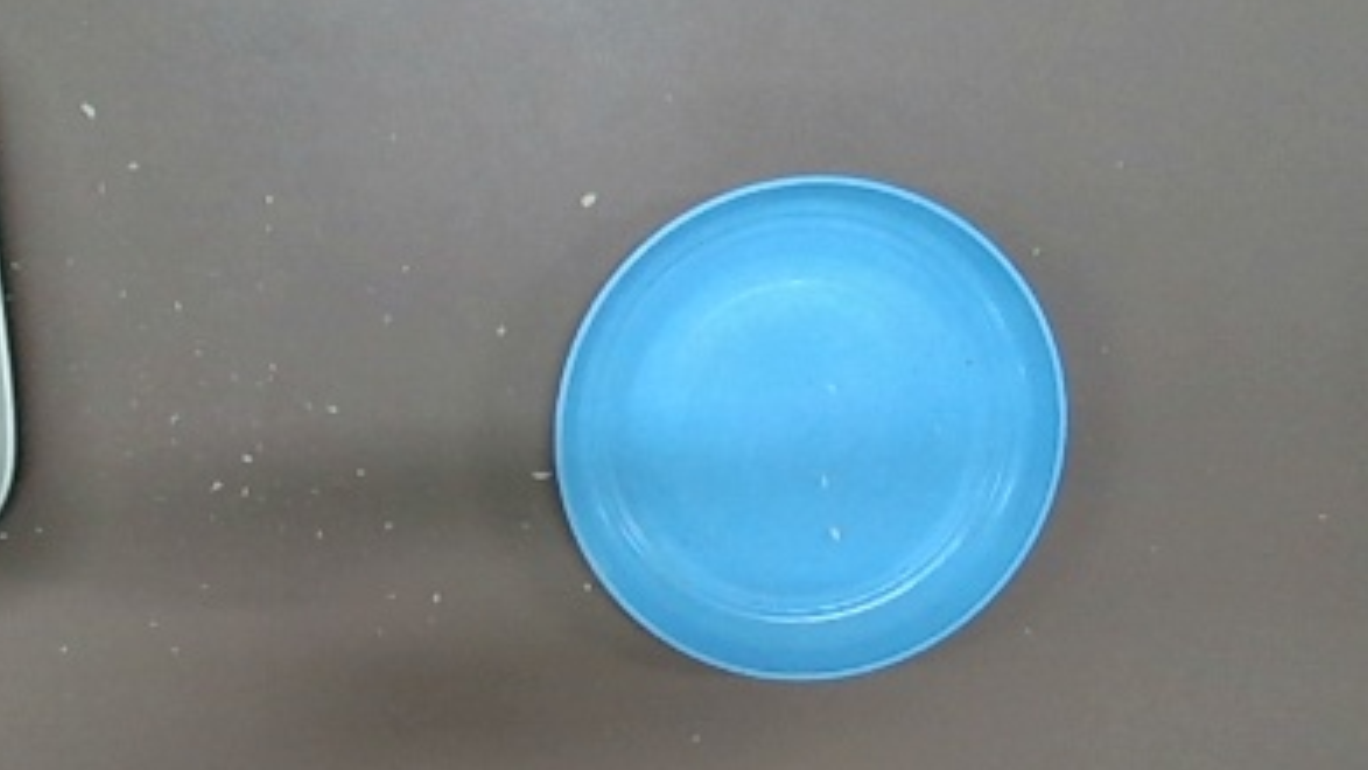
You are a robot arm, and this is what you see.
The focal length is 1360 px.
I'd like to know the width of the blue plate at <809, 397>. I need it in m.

0.197 m

